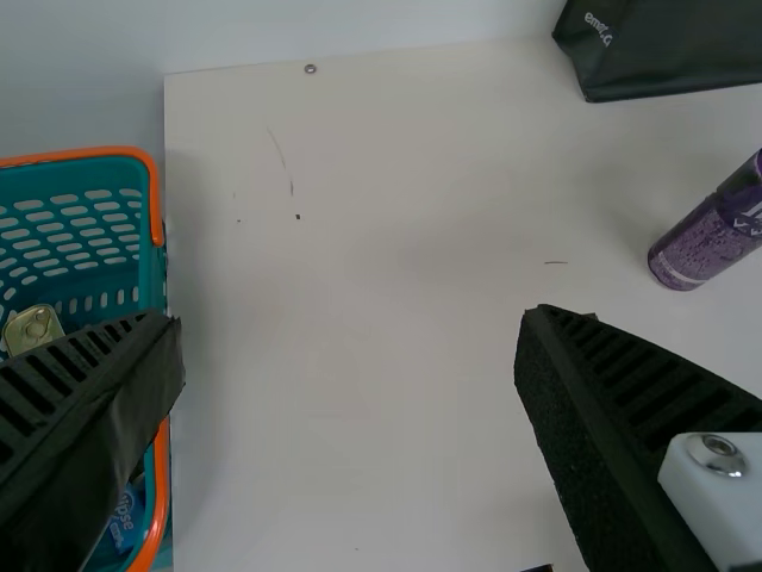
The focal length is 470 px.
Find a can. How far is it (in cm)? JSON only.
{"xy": [704, 244], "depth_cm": 38.5}
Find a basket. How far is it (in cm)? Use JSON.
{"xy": [152, 269], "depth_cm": 37.7}
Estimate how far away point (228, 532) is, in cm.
34.4
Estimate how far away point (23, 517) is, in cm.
6.3
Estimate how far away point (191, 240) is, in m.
0.449
